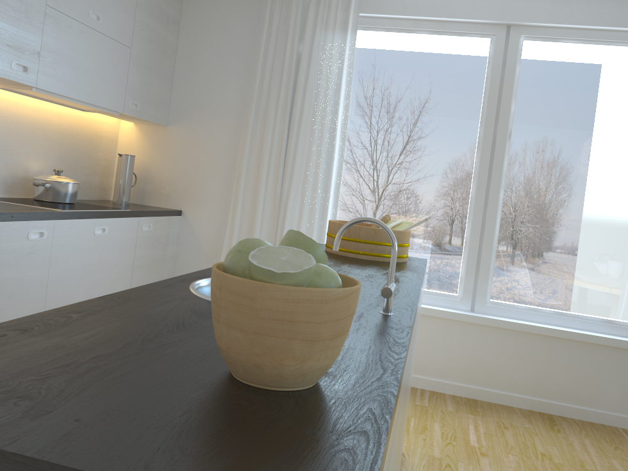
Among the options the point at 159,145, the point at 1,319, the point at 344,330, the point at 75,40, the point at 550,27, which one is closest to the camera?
the point at 344,330

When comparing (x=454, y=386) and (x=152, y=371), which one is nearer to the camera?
(x=152, y=371)

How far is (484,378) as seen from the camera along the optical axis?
376 cm

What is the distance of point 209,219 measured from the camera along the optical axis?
4117 millimetres

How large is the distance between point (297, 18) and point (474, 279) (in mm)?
2151

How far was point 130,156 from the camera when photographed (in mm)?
4008

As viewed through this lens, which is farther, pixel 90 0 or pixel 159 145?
pixel 159 145

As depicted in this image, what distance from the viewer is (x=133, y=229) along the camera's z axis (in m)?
3.53

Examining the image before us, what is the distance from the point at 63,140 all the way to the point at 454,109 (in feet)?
8.49

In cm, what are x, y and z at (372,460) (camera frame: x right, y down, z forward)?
(6, 22, 58)

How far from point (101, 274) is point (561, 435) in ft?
9.15

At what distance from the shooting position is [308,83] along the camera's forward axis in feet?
12.5

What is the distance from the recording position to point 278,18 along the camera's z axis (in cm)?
389

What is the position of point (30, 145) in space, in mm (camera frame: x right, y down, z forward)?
(-1697, -541, 3363)

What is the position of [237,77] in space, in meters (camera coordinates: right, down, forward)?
(-0.55, -1.14, 4.02)

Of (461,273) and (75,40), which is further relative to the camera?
(461,273)

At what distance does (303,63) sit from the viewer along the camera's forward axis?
3825mm

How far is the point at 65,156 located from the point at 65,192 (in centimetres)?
48

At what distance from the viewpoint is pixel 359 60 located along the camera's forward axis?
3916mm

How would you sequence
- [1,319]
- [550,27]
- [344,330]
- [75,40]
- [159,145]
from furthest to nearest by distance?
[159,145], [550,27], [75,40], [1,319], [344,330]

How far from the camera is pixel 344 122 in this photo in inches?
152

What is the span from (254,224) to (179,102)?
3.59 feet

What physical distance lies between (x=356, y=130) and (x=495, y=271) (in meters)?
1.34
